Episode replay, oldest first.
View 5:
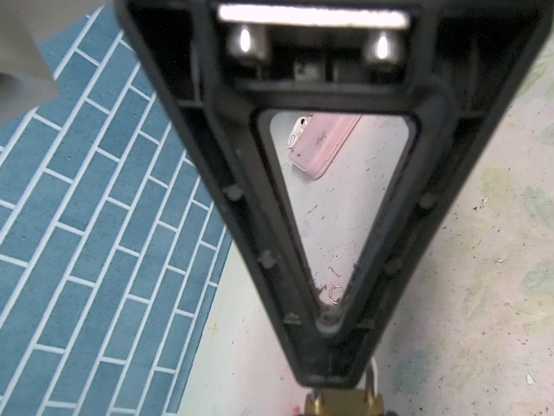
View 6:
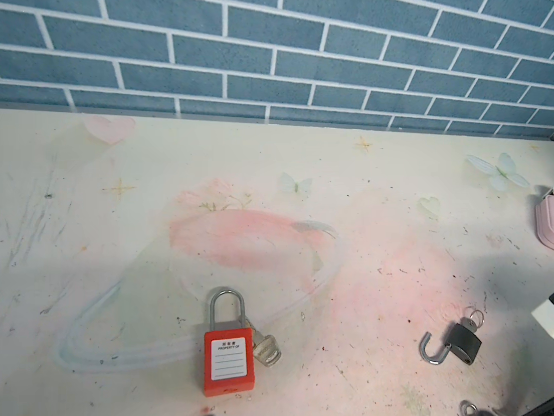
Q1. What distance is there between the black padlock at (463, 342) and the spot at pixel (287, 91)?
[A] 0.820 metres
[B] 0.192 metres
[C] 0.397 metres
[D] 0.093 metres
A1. C

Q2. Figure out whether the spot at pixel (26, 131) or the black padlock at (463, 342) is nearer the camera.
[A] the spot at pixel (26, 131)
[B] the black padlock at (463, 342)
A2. B

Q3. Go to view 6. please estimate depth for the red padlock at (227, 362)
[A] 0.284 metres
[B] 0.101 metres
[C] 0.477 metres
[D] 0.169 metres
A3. A

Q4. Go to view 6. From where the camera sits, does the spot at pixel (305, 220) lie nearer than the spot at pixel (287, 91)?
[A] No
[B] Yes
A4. B

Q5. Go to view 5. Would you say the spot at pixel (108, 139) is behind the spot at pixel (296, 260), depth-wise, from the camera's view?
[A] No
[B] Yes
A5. B

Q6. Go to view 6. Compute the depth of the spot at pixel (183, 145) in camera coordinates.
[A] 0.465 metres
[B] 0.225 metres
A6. A

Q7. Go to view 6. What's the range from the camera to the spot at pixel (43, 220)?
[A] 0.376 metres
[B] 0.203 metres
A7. A

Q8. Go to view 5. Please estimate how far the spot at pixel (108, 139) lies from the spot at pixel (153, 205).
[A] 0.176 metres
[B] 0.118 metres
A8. B

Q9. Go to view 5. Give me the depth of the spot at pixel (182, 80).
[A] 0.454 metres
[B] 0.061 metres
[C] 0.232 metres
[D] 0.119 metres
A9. B

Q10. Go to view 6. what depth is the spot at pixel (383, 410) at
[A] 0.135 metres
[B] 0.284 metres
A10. B

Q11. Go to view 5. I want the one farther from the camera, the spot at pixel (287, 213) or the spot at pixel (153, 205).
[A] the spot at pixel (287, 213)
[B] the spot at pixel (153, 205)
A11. B

